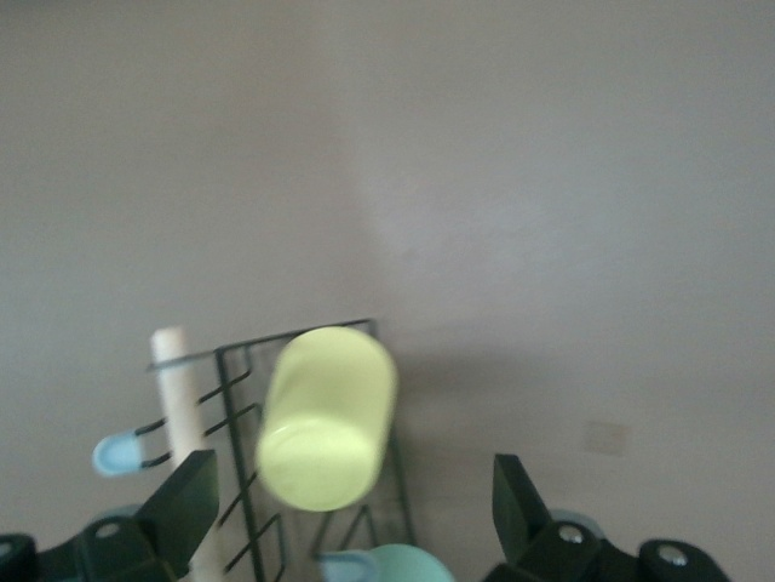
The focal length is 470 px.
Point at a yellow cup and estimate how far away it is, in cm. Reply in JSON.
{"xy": [326, 417], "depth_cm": 18.9}
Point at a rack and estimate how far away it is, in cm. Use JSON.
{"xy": [223, 384], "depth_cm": 37.5}
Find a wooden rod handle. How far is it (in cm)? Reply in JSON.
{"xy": [183, 412], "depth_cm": 20.4}
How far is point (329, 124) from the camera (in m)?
0.377
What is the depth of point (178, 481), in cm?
12.7
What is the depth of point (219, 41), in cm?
39.0
